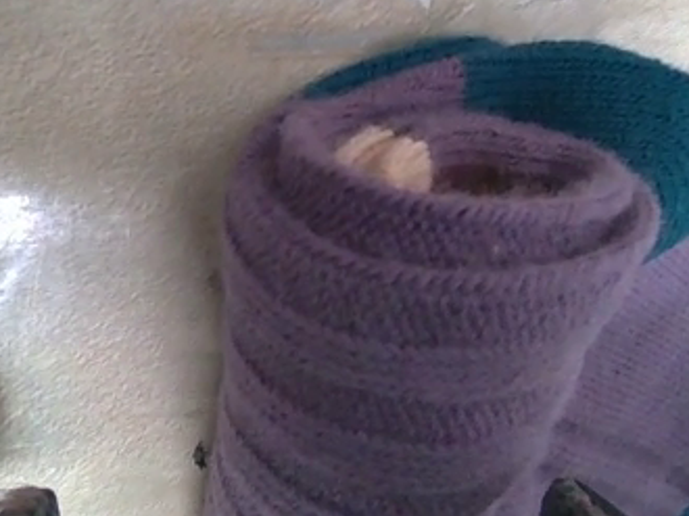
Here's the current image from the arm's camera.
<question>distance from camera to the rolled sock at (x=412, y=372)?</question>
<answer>I'd estimate 8.2 cm.</answer>
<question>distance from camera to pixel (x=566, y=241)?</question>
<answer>I'd estimate 8.3 cm.</answer>
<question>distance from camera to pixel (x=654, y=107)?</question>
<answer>I'd estimate 10.1 cm.</answer>
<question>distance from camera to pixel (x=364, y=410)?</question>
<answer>I'd estimate 8.5 cm.</answer>
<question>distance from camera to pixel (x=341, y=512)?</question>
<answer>I'd estimate 9.3 cm.</answer>
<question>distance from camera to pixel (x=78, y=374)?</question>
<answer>I'd estimate 10.2 cm.</answer>
